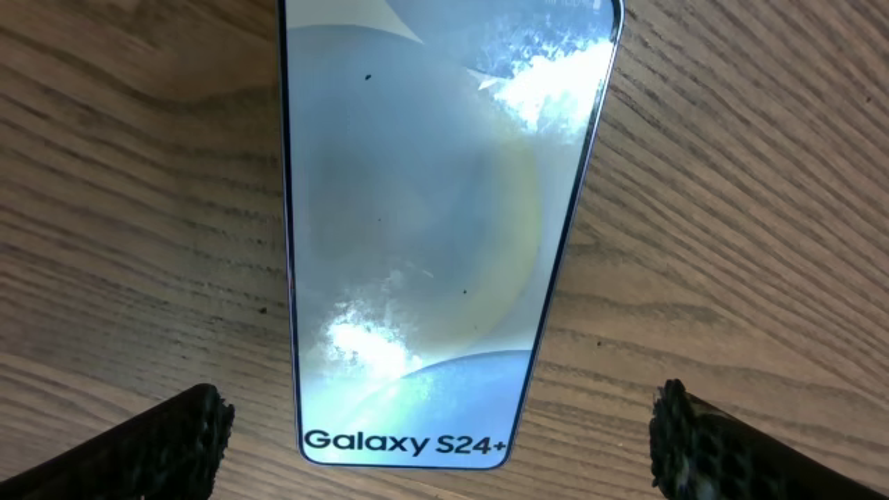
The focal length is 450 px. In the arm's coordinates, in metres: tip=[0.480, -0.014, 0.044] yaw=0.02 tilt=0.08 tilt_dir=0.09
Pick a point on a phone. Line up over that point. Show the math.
Phone: at (442, 90)
Where the gripper would land: (431, 308)
Gap right in the picture ≈ 0.002 m
Gap up in the picture ≈ 0.060 m
Picture right, in the arm's axes = (cos(yaw), sin(yaw)) = (cos(0.02), sin(0.02)) = (1.000, 0.020)
Picture up, in the arm's axes = (-sin(yaw), cos(yaw)) = (-0.020, 1.000)
Move = gap right * picture right + gap up * picture up = 0.002 * (1.000, 0.020) + 0.060 * (-0.020, 1.000) = (0.001, 0.060) m
New position = tip + move = (0.480, -0.014) + (0.001, 0.060) = (0.481, 0.046) m
Length of the move = sqrt(0.001^2 + 0.060^2) = 0.060 m
Lined up before the move (within 0.02 m)? 0.060 >= 0.02, so no
